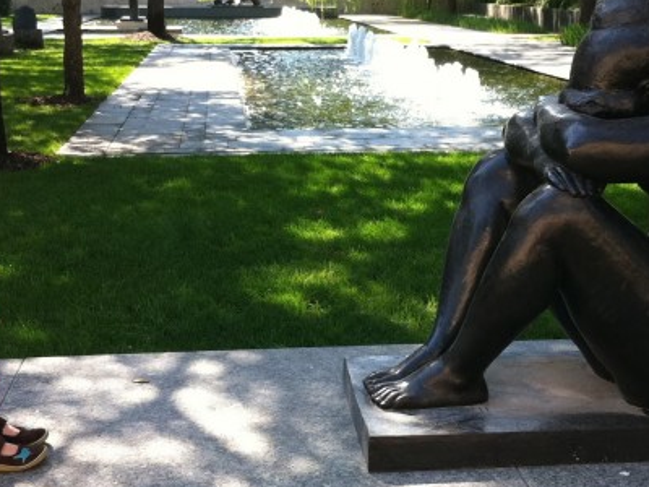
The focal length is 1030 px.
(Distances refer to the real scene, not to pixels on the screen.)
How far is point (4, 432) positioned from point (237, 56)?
2004 cm

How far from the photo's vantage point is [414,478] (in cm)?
308

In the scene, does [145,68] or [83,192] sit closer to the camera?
[83,192]

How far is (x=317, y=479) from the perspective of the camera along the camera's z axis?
3109 millimetres

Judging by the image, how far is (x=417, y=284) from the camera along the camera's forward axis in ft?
19.1

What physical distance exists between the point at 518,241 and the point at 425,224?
420 cm

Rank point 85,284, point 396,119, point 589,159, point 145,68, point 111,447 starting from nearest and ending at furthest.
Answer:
point 589,159 → point 111,447 → point 85,284 → point 396,119 → point 145,68

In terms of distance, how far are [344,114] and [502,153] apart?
405 inches

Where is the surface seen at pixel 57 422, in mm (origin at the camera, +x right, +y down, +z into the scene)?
(-934, 627, 3622)

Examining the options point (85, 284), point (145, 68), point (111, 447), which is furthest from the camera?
point (145, 68)

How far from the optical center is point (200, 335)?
508 centimetres

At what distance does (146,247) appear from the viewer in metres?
6.57

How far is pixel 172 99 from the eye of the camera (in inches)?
559

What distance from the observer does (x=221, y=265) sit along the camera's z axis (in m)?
6.22

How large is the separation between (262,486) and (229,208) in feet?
15.2

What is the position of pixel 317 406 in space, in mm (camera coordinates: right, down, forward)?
(-26, 593, 3750)

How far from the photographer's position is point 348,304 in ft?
18.1

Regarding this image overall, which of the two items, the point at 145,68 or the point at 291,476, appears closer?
the point at 291,476

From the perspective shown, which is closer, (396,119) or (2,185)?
(2,185)

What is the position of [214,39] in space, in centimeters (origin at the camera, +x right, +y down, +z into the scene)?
(-300, -558, 2809)

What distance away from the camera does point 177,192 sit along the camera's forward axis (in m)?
8.12

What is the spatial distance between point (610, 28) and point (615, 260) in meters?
0.67

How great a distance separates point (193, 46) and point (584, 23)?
1015 centimetres
